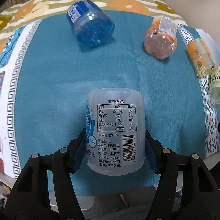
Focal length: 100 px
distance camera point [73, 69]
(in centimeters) 14.8 cm
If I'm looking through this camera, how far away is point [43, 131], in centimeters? 13.3 cm
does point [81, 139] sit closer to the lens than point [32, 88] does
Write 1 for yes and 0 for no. 1
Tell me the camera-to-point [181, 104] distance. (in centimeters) 15.7 cm
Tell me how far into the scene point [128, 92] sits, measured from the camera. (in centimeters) 8.1 cm
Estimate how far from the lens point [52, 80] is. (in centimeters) 14.3 cm
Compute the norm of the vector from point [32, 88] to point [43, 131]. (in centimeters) 7.3 cm
